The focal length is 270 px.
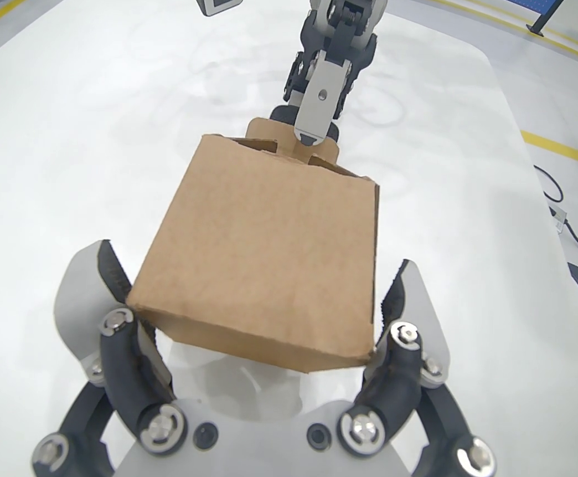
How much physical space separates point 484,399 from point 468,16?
119.48 inches

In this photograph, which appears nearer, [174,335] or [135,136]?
[174,335]

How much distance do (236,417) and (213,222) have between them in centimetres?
10.6

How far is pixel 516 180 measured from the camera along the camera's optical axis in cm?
28.5

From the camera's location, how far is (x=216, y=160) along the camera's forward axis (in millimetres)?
110

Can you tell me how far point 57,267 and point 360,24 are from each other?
23.3 centimetres

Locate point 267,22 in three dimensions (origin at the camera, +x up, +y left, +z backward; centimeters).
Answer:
(27.3, 2.6, -33.3)

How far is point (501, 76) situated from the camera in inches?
67.30

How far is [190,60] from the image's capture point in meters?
0.267

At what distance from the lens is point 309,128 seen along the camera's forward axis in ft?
0.591

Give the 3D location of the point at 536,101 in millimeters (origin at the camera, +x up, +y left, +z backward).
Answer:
(827, -1497, -1628)

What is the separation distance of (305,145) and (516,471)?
0.796 ft

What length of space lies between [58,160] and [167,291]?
0.184 meters

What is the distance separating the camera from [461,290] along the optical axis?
0.202m

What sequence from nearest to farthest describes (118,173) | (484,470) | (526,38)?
(484,470), (118,173), (526,38)

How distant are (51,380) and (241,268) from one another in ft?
0.415

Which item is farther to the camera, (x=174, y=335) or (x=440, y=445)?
(x=174, y=335)

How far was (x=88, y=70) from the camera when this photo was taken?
232 mm

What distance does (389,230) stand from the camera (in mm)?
215

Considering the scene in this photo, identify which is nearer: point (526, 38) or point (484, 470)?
point (484, 470)

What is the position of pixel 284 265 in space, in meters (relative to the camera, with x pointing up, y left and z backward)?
(-0.009, 0.002, -0.091)

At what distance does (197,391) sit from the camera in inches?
5.21

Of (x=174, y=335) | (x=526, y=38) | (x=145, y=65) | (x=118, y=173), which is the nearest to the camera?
(x=174, y=335)
